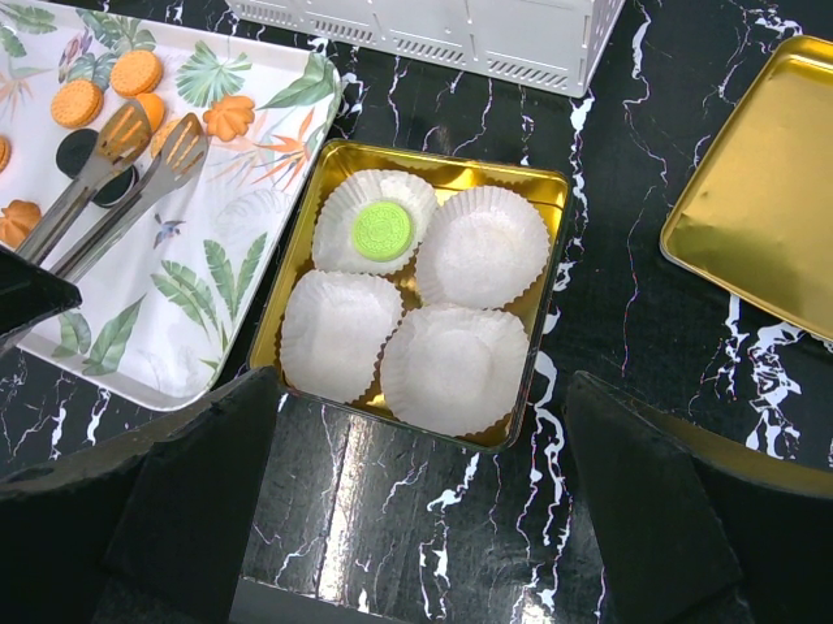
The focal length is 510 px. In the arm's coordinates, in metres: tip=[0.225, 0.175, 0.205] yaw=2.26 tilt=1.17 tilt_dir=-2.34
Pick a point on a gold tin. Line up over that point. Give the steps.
Gold tin: pixel (750, 221)
Going straight down, the gripper lands at: (489, 424)
Offset right in the image ~ 0.168 m
Offset up in the image ~ 0.124 m
Image right, in the arm's axes = (cos(yaw), sin(yaw)) = (cos(2.26), sin(2.26)) = (-0.636, 0.772)
Image up, in the arm's axes = (-sin(yaw), cos(yaw)) = (-0.772, -0.636)
Move = offset right * image right + offset up * image up = 0.168 * (-0.636, 0.772) + 0.124 * (-0.772, -0.636) = (-0.203, 0.051) m
New position = tip + move = (0.225, 0.175) + (-0.203, 0.051) = (0.022, 0.226) m
Length of the move = sqrt((-0.203)**2 + 0.051**2) = 0.209 m
Lined up already (within 0.02 m)? 0.209 >= 0.02, so no
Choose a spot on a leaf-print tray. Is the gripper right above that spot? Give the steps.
Leaf-print tray: pixel (169, 293)
Going straight down, the gripper lands at: (489, 424)
Offset right in the image ~ -0.248 m
Offset up in the image ~ 0.109 m
Image right, in the arm's axes = (cos(yaw), sin(yaw)) = (cos(2.26), sin(2.26)) = (-0.636, 0.772)
Image up, in the arm's axes = (-sin(yaw), cos(yaw)) = (-0.772, -0.636)
Move = offset right * image right + offset up * image up = -0.248 * (-0.636, 0.772) + 0.109 * (-0.772, -0.636) = (0.074, -0.261) m
New position = tip + move = (0.225, 0.175) + (0.074, -0.261) = (0.299, -0.086) m
Length of the move = sqrt(0.074**2 + (-0.261)**2) = 0.271 m
Lined up (within 0.02 m)? 0.271 >= 0.02, so no
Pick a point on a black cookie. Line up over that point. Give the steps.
Black cookie: pixel (76, 148)
Going straight down, the gripper lands at: (489, 424)
Offset right in the image ~ -0.347 m
Offset up in the image ~ 0.244 m
Image right, in the arm's axes = (cos(yaw), sin(yaw)) = (cos(2.26), sin(2.26)) = (-0.636, 0.772)
Image up, in the arm's axes = (-sin(yaw), cos(yaw)) = (-0.772, -0.636)
Move = offset right * image right + offset up * image up = -0.347 * (-0.636, 0.772) + 0.244 * (-0.772, -0.636) = (0.032, -0.423) m
New position = tip + move = (0.225, 0.175) + (0.032, -0.423) = (0.257, -0.248) m
Length of the move = sqrt(0.032**2 + (-0.423)**2) = 0.424 m
Lined up already (within 0.02 m)? 0.424 >= 0.02, so no
